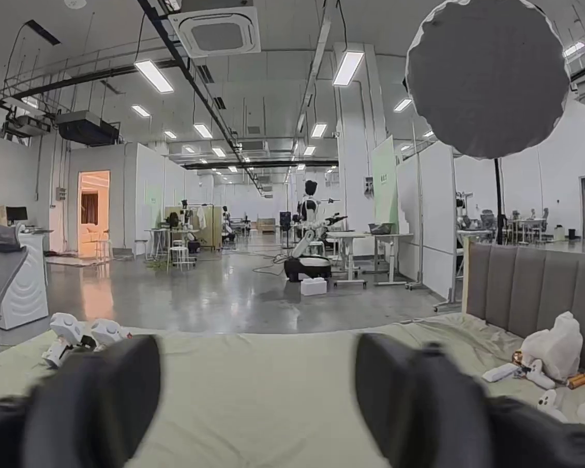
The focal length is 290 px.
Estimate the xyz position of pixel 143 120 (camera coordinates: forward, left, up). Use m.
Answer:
(7.052, 4.140, 3.150)

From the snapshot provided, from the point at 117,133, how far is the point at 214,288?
17.898 ft

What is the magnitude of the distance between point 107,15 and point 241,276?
5.922m

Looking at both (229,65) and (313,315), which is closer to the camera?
(313,315)

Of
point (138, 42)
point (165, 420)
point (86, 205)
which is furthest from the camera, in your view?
point (86, 205)

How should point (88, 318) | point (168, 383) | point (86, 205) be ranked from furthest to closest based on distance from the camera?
1. point (86, 205)
2. point (88, 318)
3. point (168, 383)

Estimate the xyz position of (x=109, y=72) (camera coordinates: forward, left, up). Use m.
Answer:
(4.088, 3.302, 2.937)

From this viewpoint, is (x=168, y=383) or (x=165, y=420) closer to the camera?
(x=165, y=420)

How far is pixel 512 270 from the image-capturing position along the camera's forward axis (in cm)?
99.0

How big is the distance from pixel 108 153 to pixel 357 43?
6.975m

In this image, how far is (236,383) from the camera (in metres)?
0.826

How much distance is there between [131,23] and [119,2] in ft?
2.139

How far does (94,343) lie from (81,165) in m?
7.562

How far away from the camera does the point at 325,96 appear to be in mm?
7088

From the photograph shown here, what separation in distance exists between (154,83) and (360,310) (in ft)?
15.631

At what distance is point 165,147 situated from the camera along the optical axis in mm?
7469

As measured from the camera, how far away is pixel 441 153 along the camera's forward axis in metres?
2.903

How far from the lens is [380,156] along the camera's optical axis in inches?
180.71

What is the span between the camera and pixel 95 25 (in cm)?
412.0

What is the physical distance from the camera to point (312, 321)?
9.097 ft

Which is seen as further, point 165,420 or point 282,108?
point 282,108

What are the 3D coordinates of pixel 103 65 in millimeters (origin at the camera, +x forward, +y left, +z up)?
(5311, 4564, 4094)

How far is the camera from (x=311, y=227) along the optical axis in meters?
4.394
